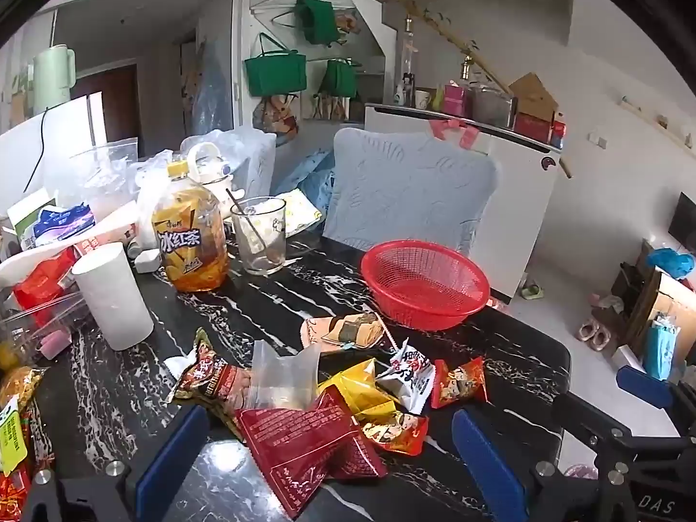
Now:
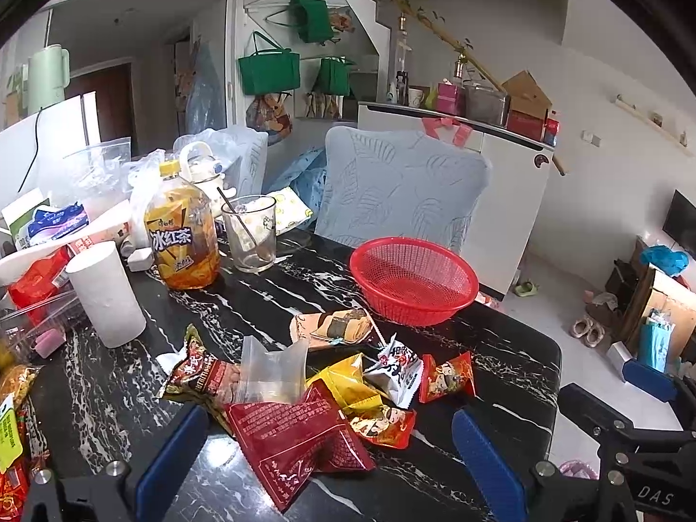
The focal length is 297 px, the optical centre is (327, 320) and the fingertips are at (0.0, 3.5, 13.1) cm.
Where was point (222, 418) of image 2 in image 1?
[232, 424]
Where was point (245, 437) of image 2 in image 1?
[256, 443]
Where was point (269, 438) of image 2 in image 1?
[281, 445]
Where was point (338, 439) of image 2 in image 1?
[351, 446]
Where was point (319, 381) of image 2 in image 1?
[332, 387]
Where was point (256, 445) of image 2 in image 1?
[268, 452]
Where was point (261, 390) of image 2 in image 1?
[272, 396]
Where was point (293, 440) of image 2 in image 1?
[306, 447]
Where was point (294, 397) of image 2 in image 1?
[305, 403]
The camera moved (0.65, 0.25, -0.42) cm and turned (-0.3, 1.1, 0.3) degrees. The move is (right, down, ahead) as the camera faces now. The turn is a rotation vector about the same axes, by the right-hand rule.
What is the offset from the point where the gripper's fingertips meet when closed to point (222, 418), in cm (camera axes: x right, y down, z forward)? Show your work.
Same point in image 1: (232, 424)
Lens distortion: small
Without the rotation = (232, 424) rotated by (0.3, -1.1, -0.3) degrees = (226, 423)
Shift in y = 423 - 418 = 5 px, too small to triangulate
Estimated depth: about 25.6 cm
Right of the camera: about -9.9 cm
Down from the camera: about 9.2 cm
Offset = (right, down, depth) - fingertips = (-9.9, 9.2, 25.6) - (0.0, 3.5, 13.1) = (-9.9, 5.7, 12.5) cm
Is that point where the fingertips would close? no
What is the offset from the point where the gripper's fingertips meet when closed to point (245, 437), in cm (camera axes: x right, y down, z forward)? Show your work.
Same point in image 1: (256, 443)
Lens distortion: small
Without the rotation = (256, 443) rotated by (0.3, -1.1, -0.3) degrees = (251, 442)
Shift in x = 251 - 245 = 6 px, too small to triangulate
Estimated depth: about 22.2 cm
Right of the camera: about -6.7 cm
Down from the camera: about 9.5 cm
Offset = (right, down, depth) - fingertips = (-6.7, 9.5, 22.2) - (0.0, 3.5, 13.1) = (-6.7, 6.0, 9.1) cm
Is that point where the fingertips would close? no
